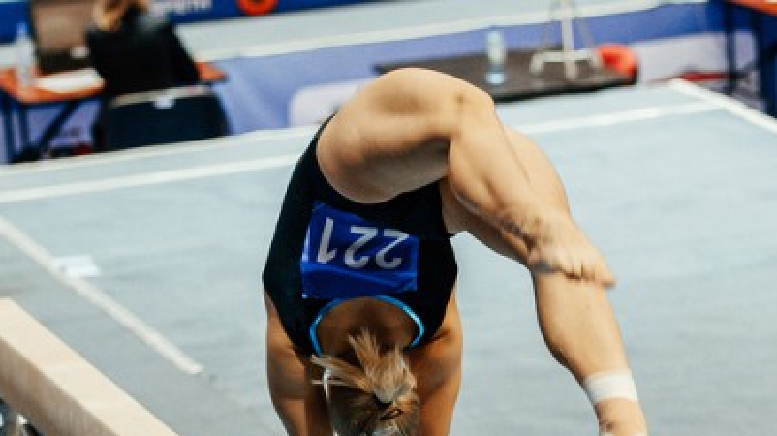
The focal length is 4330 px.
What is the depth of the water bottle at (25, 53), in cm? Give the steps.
Endpoints: (22, 22), (25, 84)
True span ≈ 29.7 cm
Apparent span = sqrt((25 - 22)^2 + (84 - 22)^2) = 62 px
Depth = focal length * true span / apparent span = 4330 * 29.7 / 62 = 2074.2 cm
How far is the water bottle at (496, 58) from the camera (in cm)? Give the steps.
Endpoints: (495, 29), (497, 86)
True span ≈ 27.5 cm
Apparent span = sqrt((497 - 495)^2 + (86 - 29)^2) = 57 px
Depth = focal length * true span / apparent span = 4330 * 27.5 / 57 = 2089.0 cm
